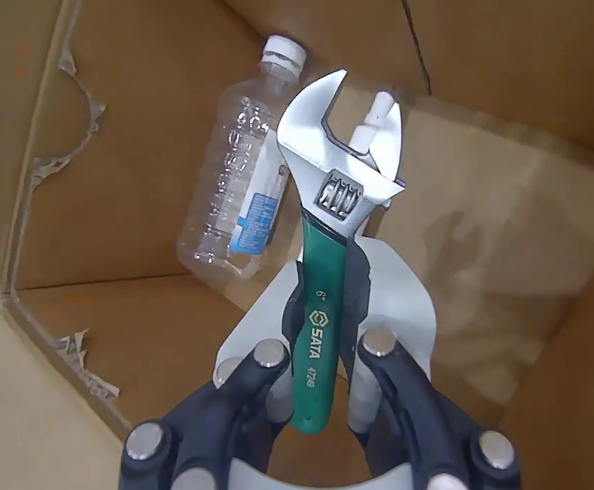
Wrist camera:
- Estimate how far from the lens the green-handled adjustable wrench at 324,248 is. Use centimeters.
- 12.1 cm
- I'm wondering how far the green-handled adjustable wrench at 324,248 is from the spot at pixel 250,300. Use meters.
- 0.192 m
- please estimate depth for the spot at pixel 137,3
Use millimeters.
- 194 mm
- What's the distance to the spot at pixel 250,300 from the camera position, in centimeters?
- 30.0 cm
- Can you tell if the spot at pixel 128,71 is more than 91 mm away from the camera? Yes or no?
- yes
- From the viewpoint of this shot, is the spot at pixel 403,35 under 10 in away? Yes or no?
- yes
